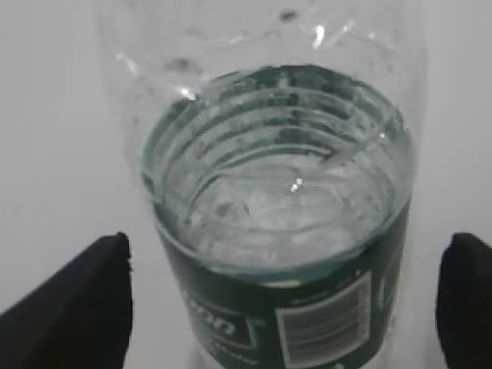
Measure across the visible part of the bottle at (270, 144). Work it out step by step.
True span ≈ 12.1 cm
Edges: (126, 144), (416, 144)
Span in pixels = 416 − 126 = 290 px
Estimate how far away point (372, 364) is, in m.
0.15
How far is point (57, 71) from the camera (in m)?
0.28
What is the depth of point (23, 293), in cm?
19.5
